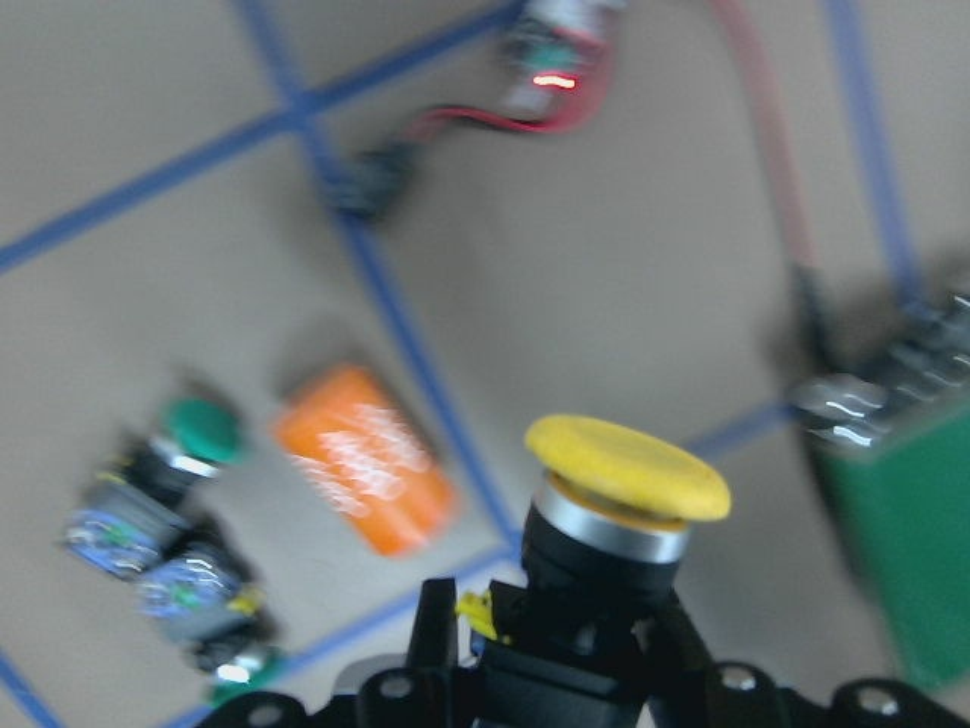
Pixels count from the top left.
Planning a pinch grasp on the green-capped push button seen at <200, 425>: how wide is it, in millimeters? Something like 36 millimeters.
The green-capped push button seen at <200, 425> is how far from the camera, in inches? The green-capped push button seen at <200, 425> sits about 12.8 inches away.
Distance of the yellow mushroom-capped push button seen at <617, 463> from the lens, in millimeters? 122 millimeters from the camera.
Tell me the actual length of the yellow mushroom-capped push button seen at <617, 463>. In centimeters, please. close to 3.9 centimeters
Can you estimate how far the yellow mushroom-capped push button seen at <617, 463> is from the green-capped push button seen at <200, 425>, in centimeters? Estimated: 25.6 centimeters.
